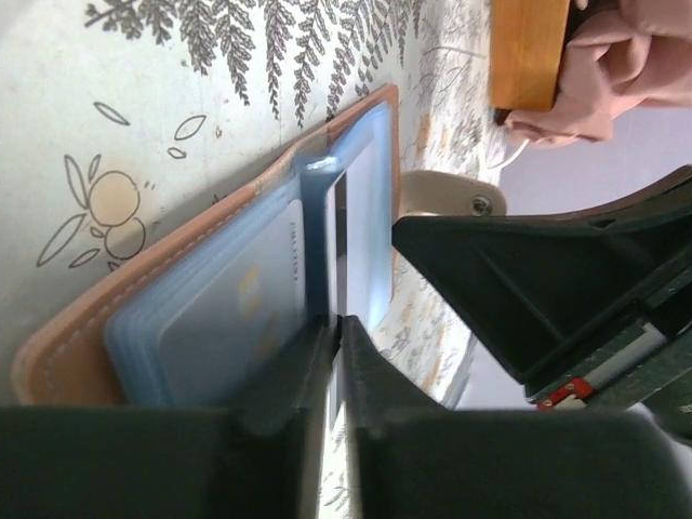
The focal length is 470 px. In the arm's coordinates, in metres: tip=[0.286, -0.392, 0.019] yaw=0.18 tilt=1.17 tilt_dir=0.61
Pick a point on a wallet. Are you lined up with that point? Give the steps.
Wallet: at (68, 373)
Spot straight below the gripper: (336, 322)
Error right in the image ≈ -0.079 m
Error up in the image ≈ 0.038 m, ignoring height (the point only appears below the landing spot because of the viewpoint)
Image right, in the arm's axes = (cos(yaw), sin(yaw)) = (cos(0.18), sin(0.18)) = (0.984, 0.179)
Image up, in the arm's axes = (-sin(yaw), cos(yaw)) = (-0.179, 0.984)
Move = error right · image right + error up · image up = -0.079 · (0.984, 0.179) + 0.038 · (-0.179, 0.984) = (-0.085, 0.023) m
Target = tip + move = (0.286, -0.392) + (-0.085, 0.023) = (0.201, -0.369) m
Distance to move = √((-0.085)² + 0.023²) = 0.088 m
Lined up (within 0.02 m)? 0.088 ≥ 0.02, so no
